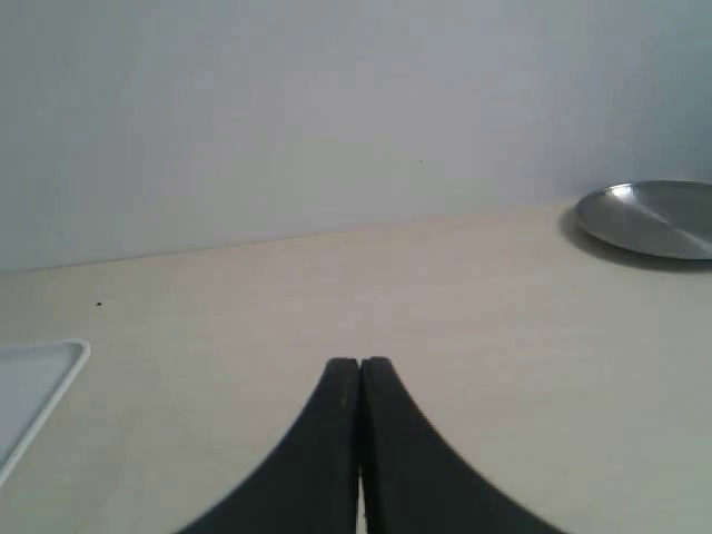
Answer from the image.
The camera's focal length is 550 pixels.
Question: At which pixel can you see the round metal plate, and how far away, in millimeters? It may not be in the frame, in which case answer 'missing'.
Answer: (651, 218), 617 mm

Question: What's the distance to point (575, 338) from the camera position?
Answer: roughly 445 mm

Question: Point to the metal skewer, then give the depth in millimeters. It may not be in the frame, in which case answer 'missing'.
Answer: missing

